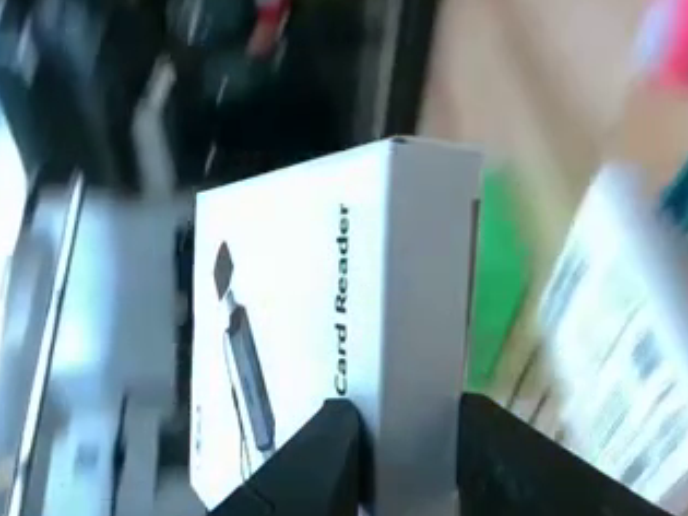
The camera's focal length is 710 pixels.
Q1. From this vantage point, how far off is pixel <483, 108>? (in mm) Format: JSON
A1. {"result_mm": 493}

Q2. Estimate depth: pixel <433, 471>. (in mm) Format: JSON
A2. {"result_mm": 97}

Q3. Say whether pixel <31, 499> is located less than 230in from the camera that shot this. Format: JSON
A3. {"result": true}

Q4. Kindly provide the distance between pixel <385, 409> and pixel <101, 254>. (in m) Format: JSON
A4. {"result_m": 4.240}

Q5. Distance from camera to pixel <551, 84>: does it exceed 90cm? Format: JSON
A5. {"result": false}

